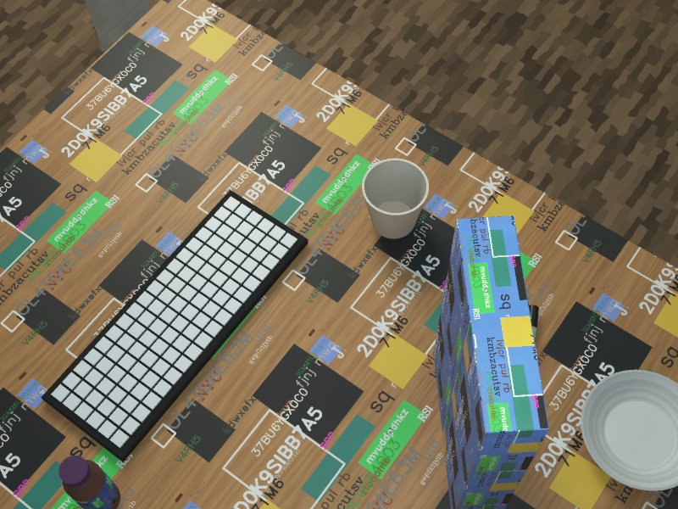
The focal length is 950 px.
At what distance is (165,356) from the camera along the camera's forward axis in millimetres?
1157

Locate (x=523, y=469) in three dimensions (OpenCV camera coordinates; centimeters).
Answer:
(17.2, 20.1, 89.2)

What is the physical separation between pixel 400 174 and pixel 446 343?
0.931 ft

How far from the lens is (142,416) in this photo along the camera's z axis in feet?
3.682

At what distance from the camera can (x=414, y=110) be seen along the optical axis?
220.0cm

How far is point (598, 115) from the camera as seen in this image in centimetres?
218.2

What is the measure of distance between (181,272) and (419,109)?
1.121 meters

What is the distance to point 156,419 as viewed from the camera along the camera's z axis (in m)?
1.127

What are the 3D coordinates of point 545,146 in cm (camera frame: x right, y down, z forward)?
(46.4, -24.3, 214.6)

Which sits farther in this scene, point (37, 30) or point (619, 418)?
point (37, 30)

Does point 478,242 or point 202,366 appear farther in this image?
point 202,366

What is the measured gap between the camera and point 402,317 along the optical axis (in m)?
1.193

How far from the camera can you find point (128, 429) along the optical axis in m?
1.115

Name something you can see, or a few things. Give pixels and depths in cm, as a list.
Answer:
- box [487, 366]: 81.1 cm
- cup [394, 196]: 126.1 cm
- bottle [88, 483]: 100.0 cm
- plate [634, 428]: 111.5 cm

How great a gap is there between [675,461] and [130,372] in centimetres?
64.5

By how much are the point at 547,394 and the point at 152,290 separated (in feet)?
1.647

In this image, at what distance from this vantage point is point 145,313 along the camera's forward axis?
3.887 feet

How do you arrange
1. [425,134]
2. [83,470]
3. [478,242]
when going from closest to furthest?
[478,242] < [83,470] < [425,134]
